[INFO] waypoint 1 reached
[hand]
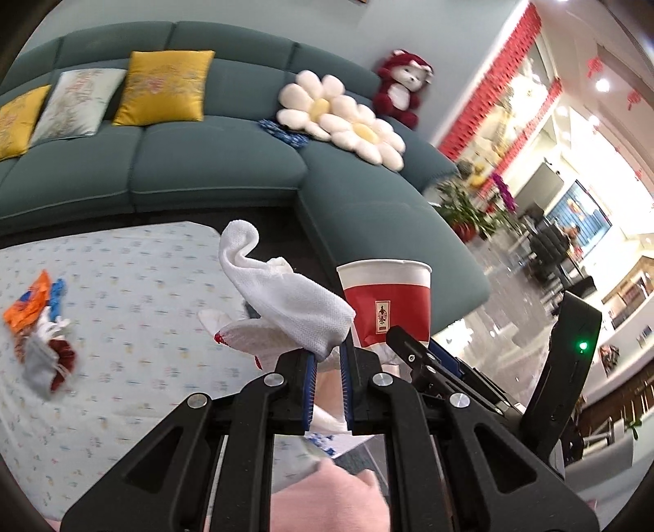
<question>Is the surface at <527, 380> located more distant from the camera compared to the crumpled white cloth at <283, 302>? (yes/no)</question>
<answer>yes</answer>
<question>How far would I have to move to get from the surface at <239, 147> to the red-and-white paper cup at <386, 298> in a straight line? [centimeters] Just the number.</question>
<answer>91.1</answer>
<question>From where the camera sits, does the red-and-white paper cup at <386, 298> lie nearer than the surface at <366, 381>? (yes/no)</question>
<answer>no</answer>
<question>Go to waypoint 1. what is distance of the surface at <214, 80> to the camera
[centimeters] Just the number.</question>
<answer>91.1</answer>
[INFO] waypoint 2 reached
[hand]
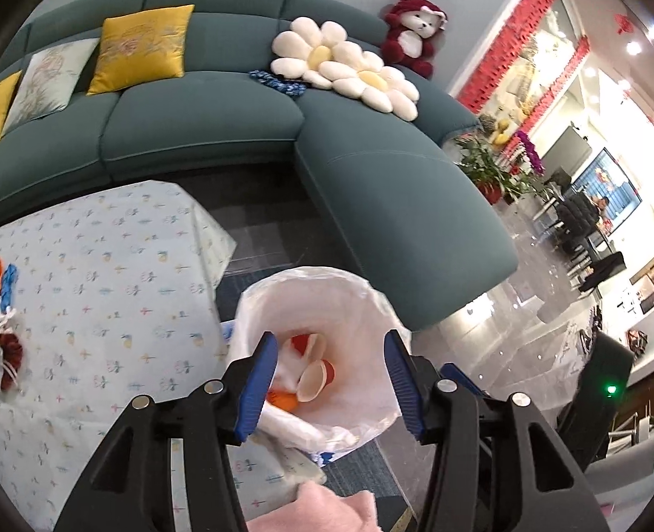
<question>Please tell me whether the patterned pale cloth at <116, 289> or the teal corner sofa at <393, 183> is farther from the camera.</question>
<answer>teal corner sofa</answer>
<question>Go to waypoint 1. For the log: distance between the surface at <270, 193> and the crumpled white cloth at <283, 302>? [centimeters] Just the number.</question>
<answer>91.7</answer>
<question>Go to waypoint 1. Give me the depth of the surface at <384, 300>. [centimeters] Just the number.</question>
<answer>19.5</answer>
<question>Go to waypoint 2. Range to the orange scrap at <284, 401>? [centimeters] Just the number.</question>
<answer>43.2</answer>
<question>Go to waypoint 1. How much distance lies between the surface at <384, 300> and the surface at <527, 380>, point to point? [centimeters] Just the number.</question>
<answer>264.3</answer>
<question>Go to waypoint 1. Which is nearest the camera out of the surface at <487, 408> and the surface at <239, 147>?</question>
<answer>surface at <487, 408></answer>
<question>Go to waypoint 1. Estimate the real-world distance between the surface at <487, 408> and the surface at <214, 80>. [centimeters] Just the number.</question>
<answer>144.7</answer>
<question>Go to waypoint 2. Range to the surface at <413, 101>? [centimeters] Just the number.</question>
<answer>111.5</answer>
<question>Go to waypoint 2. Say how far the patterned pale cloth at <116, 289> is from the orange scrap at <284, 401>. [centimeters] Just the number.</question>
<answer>34.1</answer>
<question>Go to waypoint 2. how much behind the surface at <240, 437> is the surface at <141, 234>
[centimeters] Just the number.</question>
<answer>26.4</answer>
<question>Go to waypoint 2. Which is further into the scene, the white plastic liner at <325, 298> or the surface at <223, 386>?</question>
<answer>white plastic liner at <325, 298></answer>
